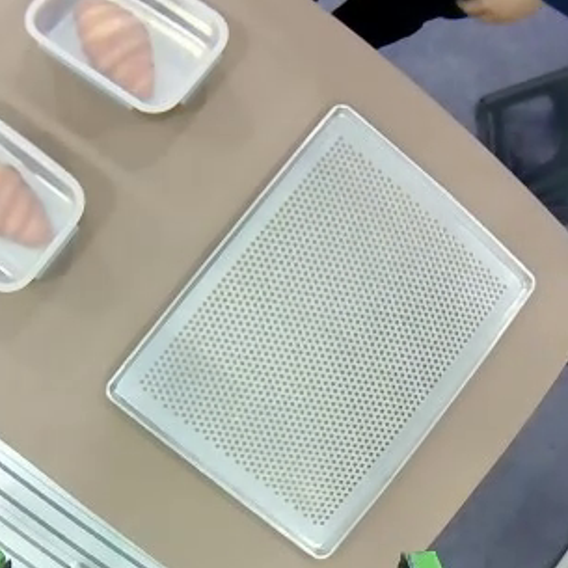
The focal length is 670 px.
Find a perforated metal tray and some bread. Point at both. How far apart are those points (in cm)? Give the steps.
Perforated metal tray: at (321, 341), depth ≈ 71.1 cm
Bread: at (114, 40), depth ≈ 63.1 cm
Offset in the image plane ≈ 37.7 cm
Depth offset = 71.1 − 63.1 = 8.0 cm
Total distance = √(offset in the image plane² + depth offset²) = √(37.7² + 8.0²) = 38.5 cm
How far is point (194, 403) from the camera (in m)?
0.71
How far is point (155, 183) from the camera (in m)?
0.69
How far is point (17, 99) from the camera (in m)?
0.67
